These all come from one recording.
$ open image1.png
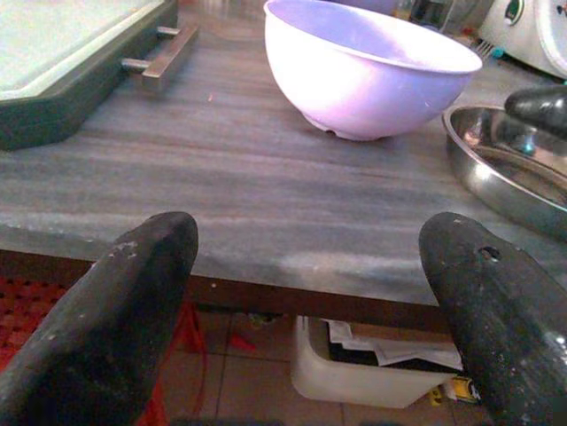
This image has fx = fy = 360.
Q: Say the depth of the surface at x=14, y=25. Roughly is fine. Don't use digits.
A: Twenty-two centimetres
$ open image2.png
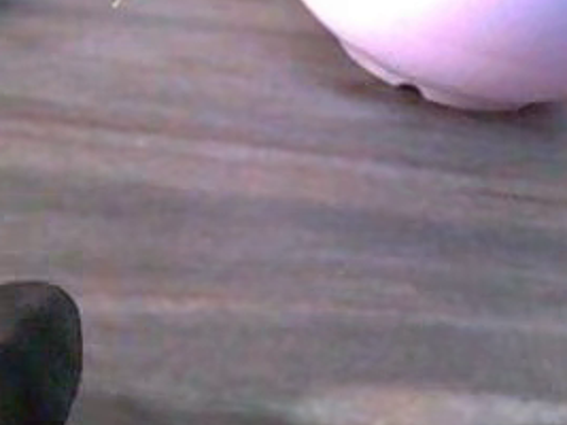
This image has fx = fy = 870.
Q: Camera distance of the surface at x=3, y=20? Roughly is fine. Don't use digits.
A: Twenty-three centimetres
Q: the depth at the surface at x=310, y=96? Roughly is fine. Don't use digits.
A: Twenty-three centimetres
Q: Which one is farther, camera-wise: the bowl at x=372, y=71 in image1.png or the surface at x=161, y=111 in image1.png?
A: The surface at x=161, y=111 in image1.png
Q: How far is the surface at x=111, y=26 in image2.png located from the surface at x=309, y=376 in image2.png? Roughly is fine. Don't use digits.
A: Thirteen centimetres
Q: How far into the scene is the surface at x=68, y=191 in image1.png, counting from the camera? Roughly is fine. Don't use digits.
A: Fifteen centimetres
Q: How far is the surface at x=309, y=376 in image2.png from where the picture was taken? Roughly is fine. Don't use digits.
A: Fifteen centimetres
